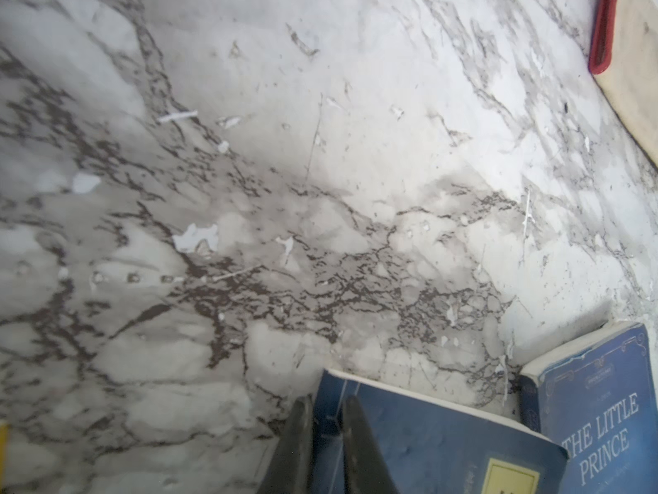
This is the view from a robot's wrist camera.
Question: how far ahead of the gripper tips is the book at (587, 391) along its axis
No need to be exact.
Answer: about 5 centimetres

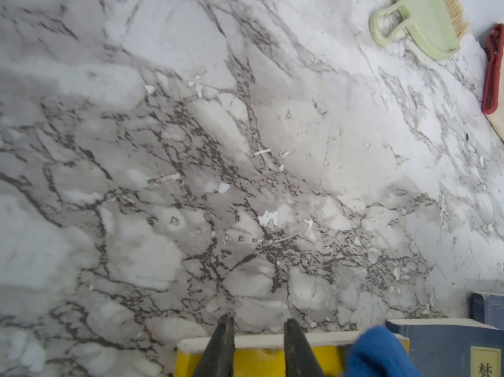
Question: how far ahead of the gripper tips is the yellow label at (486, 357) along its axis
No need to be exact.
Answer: about 4 centimetres

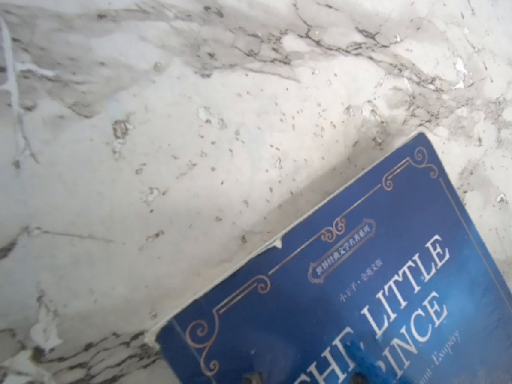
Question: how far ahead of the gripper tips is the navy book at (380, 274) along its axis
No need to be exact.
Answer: about 3 centimetres

